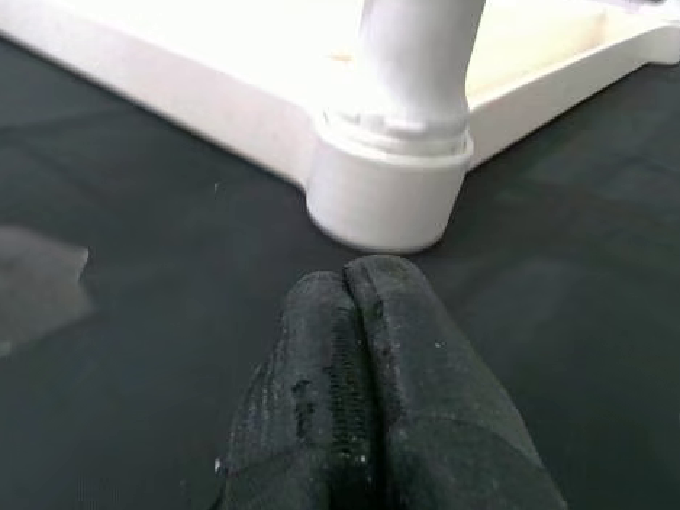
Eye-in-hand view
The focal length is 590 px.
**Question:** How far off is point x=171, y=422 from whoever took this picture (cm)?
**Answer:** Around 13.4cm

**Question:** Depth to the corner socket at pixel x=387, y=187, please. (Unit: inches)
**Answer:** Around 7.4in

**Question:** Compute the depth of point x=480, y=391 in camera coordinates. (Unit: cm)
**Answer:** Around 6.6cm

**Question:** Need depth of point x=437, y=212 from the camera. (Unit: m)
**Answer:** Around 0.204m

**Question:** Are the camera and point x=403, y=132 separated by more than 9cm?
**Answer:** Yes

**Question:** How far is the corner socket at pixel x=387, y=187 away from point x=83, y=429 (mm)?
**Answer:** Around 111mm

